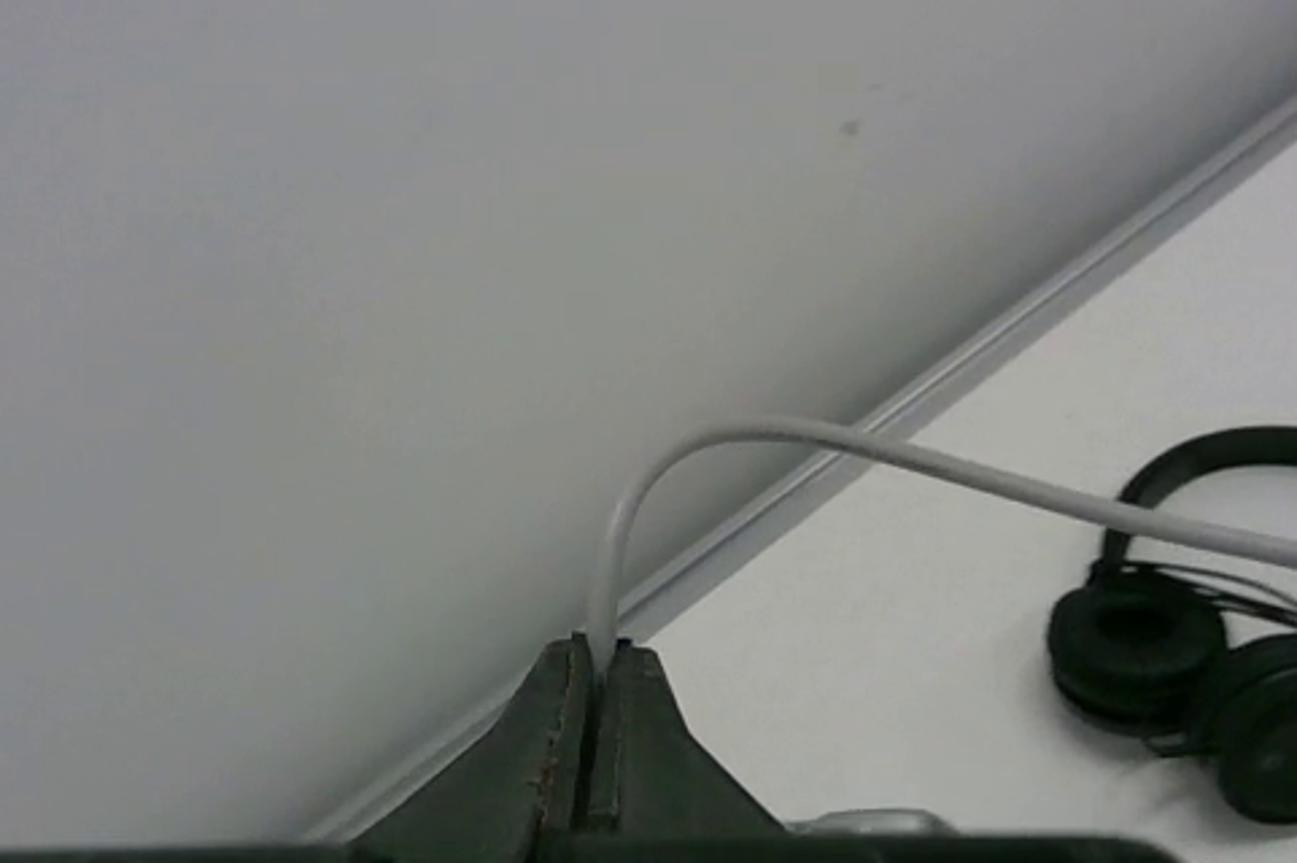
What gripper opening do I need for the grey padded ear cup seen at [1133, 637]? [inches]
approx. 2 inches
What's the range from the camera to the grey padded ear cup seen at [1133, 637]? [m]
approx. 0.42 metres
